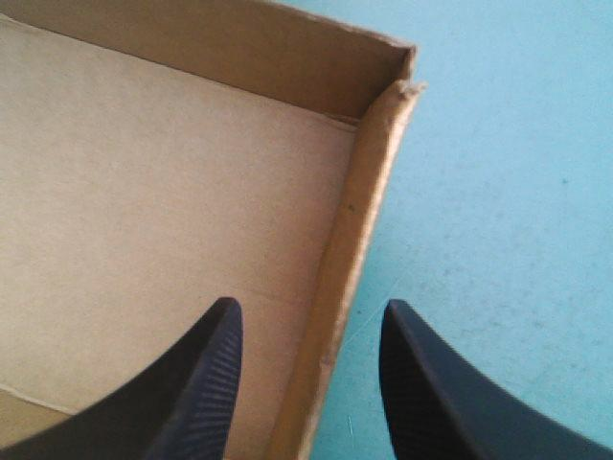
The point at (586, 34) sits 22.4 centimetres from the camera.
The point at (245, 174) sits 22.9 centimetres from the camera.
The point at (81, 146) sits 23.1 centimetres from the camera.
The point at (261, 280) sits 23.1 centimetres from the camera.
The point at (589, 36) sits 22.4 centimetres from the camera.
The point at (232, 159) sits 22.9 centimetres from the camera.
